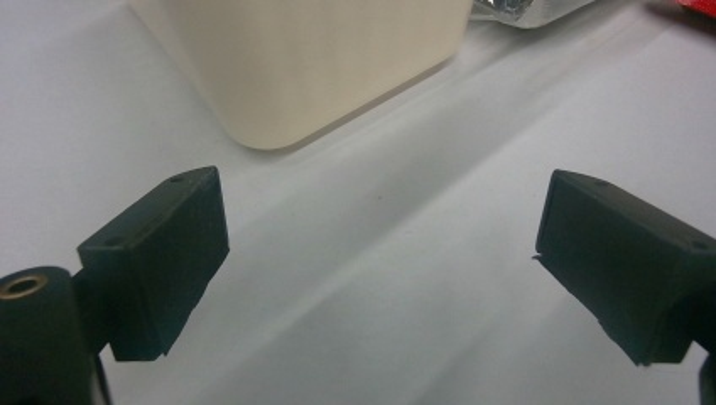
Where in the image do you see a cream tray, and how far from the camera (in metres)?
(321, 68), 0.135 metres

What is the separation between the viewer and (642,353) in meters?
0.07

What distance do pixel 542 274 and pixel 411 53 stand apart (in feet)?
0.34

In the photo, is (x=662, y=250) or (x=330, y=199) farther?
(x=330, y=199)

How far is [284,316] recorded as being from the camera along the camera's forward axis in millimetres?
120

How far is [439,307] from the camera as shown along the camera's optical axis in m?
0.12

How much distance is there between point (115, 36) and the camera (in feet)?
0.76

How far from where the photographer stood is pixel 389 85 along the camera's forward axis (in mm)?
165

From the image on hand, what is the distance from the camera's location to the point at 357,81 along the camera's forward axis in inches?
5.94

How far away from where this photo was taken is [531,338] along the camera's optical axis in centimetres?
11.2

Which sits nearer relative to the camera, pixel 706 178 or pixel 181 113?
pixel 706 178

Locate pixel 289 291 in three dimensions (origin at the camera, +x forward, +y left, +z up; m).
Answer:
(0.125, 0.023, -0.030)

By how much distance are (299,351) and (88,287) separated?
0.07 metres

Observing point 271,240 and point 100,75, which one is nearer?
point 271,240

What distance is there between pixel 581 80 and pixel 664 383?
13.9cm

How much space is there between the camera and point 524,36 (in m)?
0.20

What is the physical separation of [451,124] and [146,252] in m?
0.14

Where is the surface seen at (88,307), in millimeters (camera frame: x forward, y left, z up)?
(61, 45, -18)
